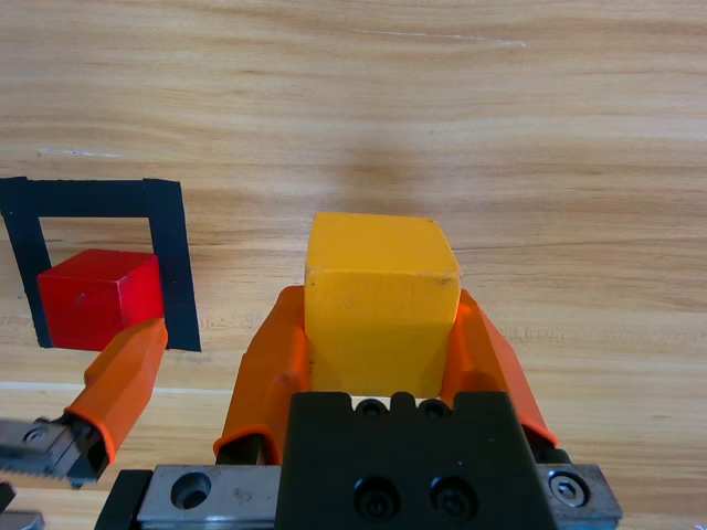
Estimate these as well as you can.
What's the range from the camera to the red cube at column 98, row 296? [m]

The camera is 0.204 meters from the red cube at column 98, row 296.

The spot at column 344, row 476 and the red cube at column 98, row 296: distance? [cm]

It comes to 18.3 centimeters.

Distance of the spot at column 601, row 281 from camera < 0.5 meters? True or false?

True.

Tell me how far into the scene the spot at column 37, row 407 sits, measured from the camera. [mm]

Looks like 281 millimeters.

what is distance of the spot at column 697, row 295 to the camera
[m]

Its depth is about 0.236 meters.

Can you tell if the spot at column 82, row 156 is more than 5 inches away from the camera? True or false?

True.

